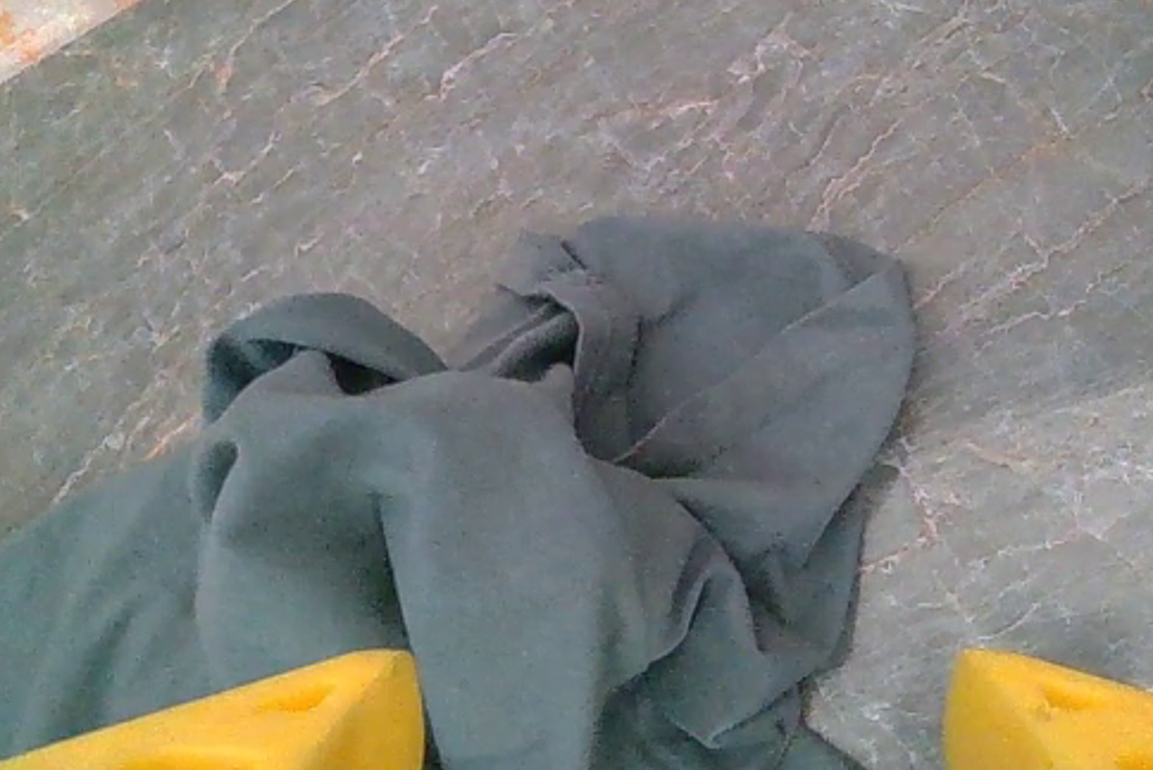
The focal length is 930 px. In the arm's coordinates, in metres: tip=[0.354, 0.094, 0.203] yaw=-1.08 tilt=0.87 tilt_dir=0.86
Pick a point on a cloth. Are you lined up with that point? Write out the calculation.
Cloth: at (599, 518)
Going straight down, the gripper lands at: (948, 682)
Offset right in the picture ≈ -0.070 m
Offset up in the picture ≈ 0.039 m
Picture right, in the arm's axes = (cos(yaw), sin(yaw)) = (cos(-1.08), sin(-1.08)) = (0.471, -0.882)
Picture up, in the arm's axes = (-sin(yaw), cos(yaw)) = (0.882, 0.471)
Move = offset right × picture right + offset up × picture up = -0.070 × (0.471, -0.882) + 0.039 × (0.882, 0.471) = (0.001, 0.080) m
Target = tip + move = (0.354, 0.094) + (0.001, 0.080) = (0.355, 0.174) m
Length of the move = √(0.001² + 0.080²) = 0.080 m
Lined up (within 0.02 m)? 0.080 ≥ 0.02, so no
